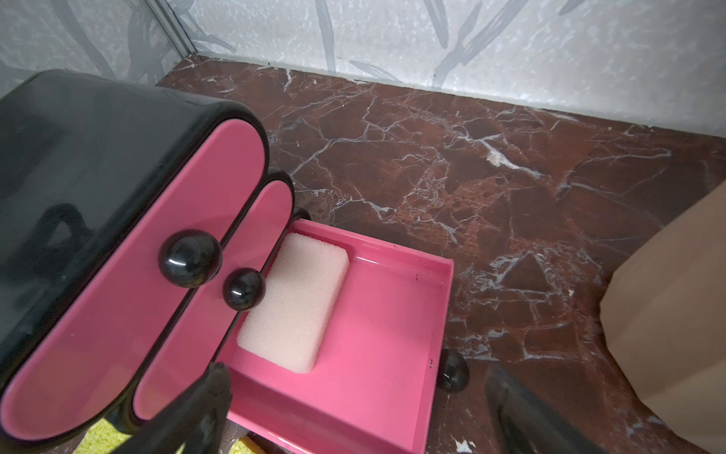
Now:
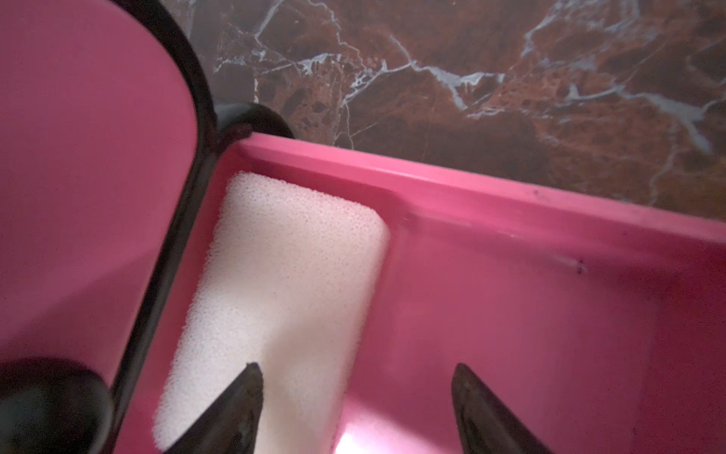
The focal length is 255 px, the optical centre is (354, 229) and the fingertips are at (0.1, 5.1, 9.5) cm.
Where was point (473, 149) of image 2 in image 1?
[384, 235]
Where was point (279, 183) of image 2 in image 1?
[308, 237]
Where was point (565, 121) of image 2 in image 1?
[416, 228]
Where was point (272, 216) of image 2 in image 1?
[304, 249]
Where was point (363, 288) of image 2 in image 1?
[336, 281]
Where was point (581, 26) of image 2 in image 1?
[421, 197]
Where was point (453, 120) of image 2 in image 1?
[377, 223]
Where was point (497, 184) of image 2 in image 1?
[384, 242]
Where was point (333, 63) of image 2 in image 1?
[328, 193]
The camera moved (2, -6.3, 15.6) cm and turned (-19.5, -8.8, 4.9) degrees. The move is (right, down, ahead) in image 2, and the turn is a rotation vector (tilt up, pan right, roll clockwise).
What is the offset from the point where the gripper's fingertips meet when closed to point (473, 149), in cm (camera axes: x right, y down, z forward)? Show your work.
In image 1: (384, 235)
Lens distortion: small
Corrected for the turn = (384, 235) rotated by (19.5, 8.8, -4.9) degrees = (424, 139)
Shift in x = 424 - 473 = -49 px
Pixels from centre = 424 - 354 = 70 px
Depth = (focal length * move right - pixels from centre * move ahead) / shift = (255 * 2 - 70 * 15.6) / (-49) = (510 - 1092) / (-49) = -582 / (-49) = 11.9 cm
Right of the camera: about 5.5 cm
Down from the camera: about -3.4 cm
From the fingertips = (right, down, depth) - fingertips = (5.5, -3.4, 11.9) - (0.1, 5.1, 9.5) = (5.4, -8.5, 2.4) cm
If I closed now, would that point be between the fingertips? no
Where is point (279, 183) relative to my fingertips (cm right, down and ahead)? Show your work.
In image 1: (308, 237)
Lens distortion: small
Corrected for the turn = (308, 237) rotated by (19.5, 8.8, -4.9) degrees = (344, 151)
Shift in x = 344 - 279 = 65 px
Pixels from centre = 344 - 354 = -10 px
Depth = (focal length * move right - pixels from centre * move ahead) / shift = (255 * 2 - (-10) * 15.6) / 65 = (510 - (-156)) / 65 = 666 / 65 = 10.2 cm
Right of the camera = (x - centre x) * depth / focal length = (279 - 354) * 10.2 / 255 = -3.0 cm
Down from the camera = (y - centre y) * depth / focal length = (183 - 229) * 10.2 / 255 = -1.8 cm
From the fingertips = (right, down, depth) - fingertips = (-3.0, -1.8, 10.2) - (0.1, 5.1, 9.5) = (-3.1, -6.9, 0.7) cm
If I closed now, would that point be between the fingertips? no
